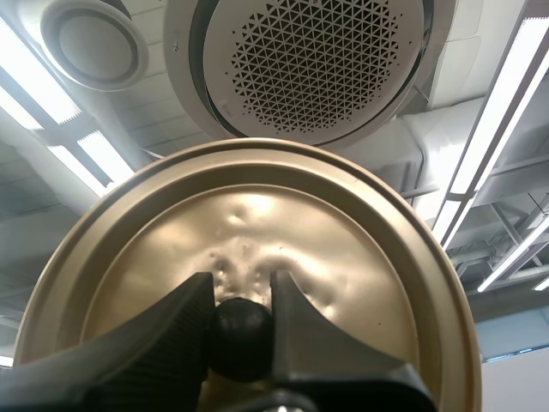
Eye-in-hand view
> between the surface at column 70, row 58 and the surface at column 449, row 52 which is further from camera
Answer in a sentence.
Seen from the camera, of the surface at column 70, row 58 and the surface at column 449, row 52 the further one is the surface at column 449, row 52.
> what depth is the surface at column 132, row 63 at
In centimetres, please. Answer in a sentence.
The surface at column 132, row 63 is at a depth of 120 centimeters.
> How far back from the lens is the surface at column 412, row 154? In centimetres, please. Answer in a sentence.
The distance from the camera to the surface at column 412, row 154 comes out to 198 centimeters.
> What is the distance between the surface at column 39, row 37 and the surface at column 181, row 108, measured point to point? In centimetres, please. Answer in a sentence.
The segment joining the surface at column 39, row 37 and the surface at column 181, row 108 has a length of 138 centimeters.
